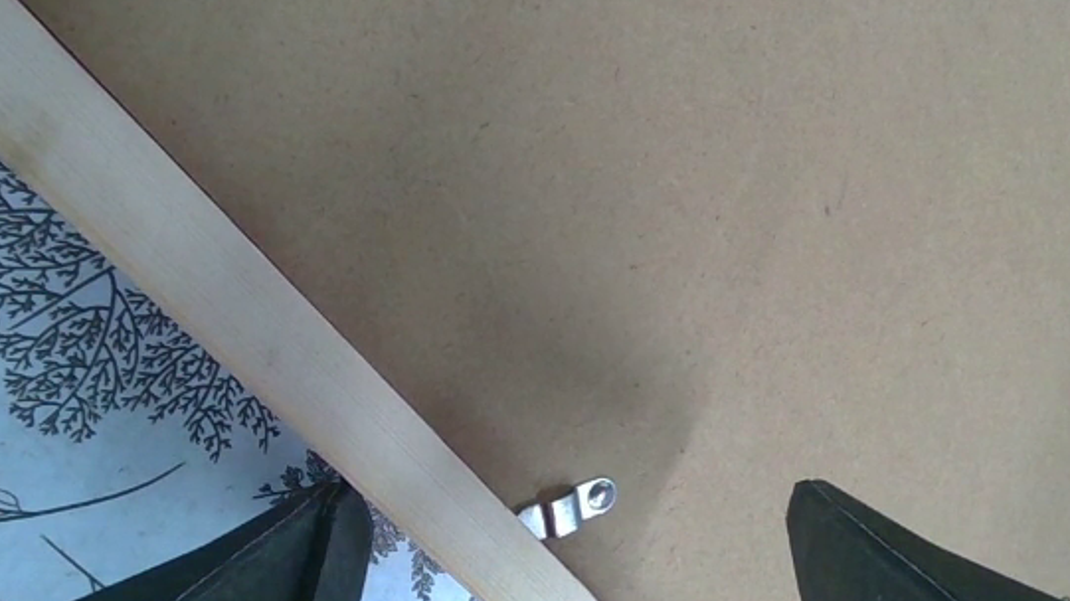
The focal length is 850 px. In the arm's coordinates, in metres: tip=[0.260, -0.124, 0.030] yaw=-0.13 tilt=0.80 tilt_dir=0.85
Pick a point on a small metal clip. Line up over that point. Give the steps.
Small metal clip: pixel (570, 511)
Going straight down, the gripper lands at: (530, 463)
Offset right in the image: about 0.007 m
Offset up in the image: about -0.010 m
Image right, in the arm's axes = (cos(yaw), sin(yaw)) = (cos(-0.13), sin(-0.13)) = (0.992, -0.130)
Image up, in the arm's axes = (-sin(yaw), cos(yaw)) = (0.130, 0.992)
Move = offset right * image right + offset up * image up = 0.007 * (0.992, -0.130) + (-0.010) * (0.130, 0.992) = (0.006, -0.011) m
Target = tip + move = (0.260, -0.124) + (0.006, -0.011) = (0.266, -0.135) m
Length of the move = sqrt(0.006^2 + (-0.011)^2) = 0.013 m
Already lined up (within 0.02 m)? 0.013 < 0.02, so yes
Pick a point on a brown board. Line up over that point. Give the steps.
Brown board: pixel (734, 196)
Going straight down, the gripper lands at: (530, 463)
Offset right in the image: about 0.046 m
Offset up in the image: about 0.049 m
Image right, in the arm's axes = (cos(yaw), sin(yaw)) = (cos(-0.13), sin(-0.13)) = (0.992, -0.130)
Image up, in the arm's axes = (-sin(yaw), cos(yaw)) = (0.130, 0.992)
Move = offset right * image right + offset up * image up = 0.046 * (0.992, -0.130) + 0.049 * (0.130, 0.992) = (0.052, 0.043) m
Target = tip + move = (0.260, -0.124) + (0.052, 0.043) = (0.312, -0.081) m
Length of the move = sqrt(0.052^2 + 0.043^2) = 0.067 m
Already lined up (within 0.02 m)? 0.067 >= 0.02, so no
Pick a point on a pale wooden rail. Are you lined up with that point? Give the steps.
Pale wooden rail: pixel (238, 323)
Going straight down, the gripper lands at: (530, 463)
Offset right in the image: about -0.052 m
Offset up in the image: about 0.033 m
Image right, in the arm's axes = (cos(yaw), sin(yaw)) = (cos(-0.13), sin(-0.13)) = (0.992, -0.130)
Image up, in the arm's axes = (-sin(yaw), cos(yaw)) = (0.130, 0.992)
Move = offset right * image right + offset up * image up = -0.052 * (0.992, -0.130) + 0.033 * (0.130, 0.992) = (-0.047, 0.039) m
Target = tip + move = (0.260, -0.124) + (-0.047, 0.039) = (0.213, -0.085) m
Length of the move = sqrt((-0.047)^2 + 0.039^2) = 0.061 m
Lined up (within 0.02 m)? 0.061 >= 0.02, so no
